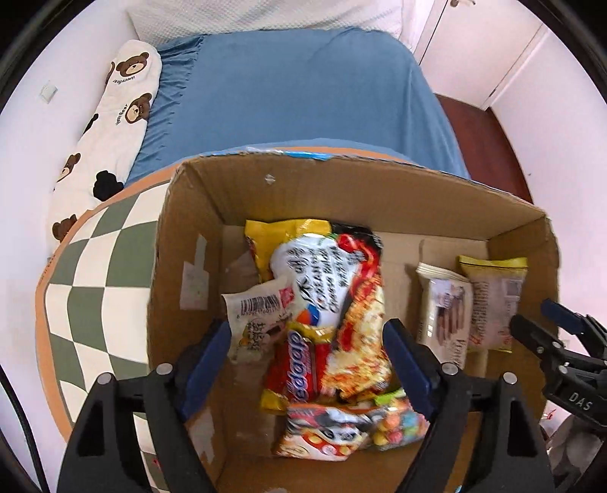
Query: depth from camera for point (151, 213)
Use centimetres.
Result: Close to 22.0 centimeters.
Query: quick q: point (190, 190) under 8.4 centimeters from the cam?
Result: nope
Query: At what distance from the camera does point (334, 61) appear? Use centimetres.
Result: Approximately 71.9 centimeters.
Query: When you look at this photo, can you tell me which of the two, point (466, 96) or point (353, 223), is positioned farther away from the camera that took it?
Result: Point (466, 96) is farther.
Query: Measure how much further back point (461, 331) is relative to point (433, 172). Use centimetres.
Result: 6.6 centimeters, approximately.
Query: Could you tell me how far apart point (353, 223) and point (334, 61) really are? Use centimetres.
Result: ~95.4 centimeters
